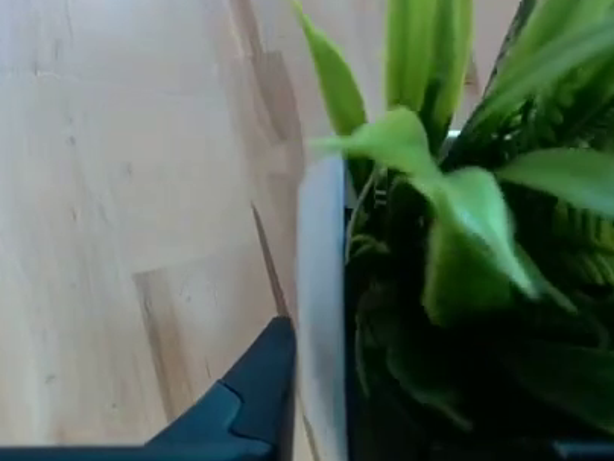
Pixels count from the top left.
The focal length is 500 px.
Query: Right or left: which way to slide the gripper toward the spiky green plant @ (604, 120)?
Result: In this image, the spiky green plant @ (604, 120) sits on the gripper's right.
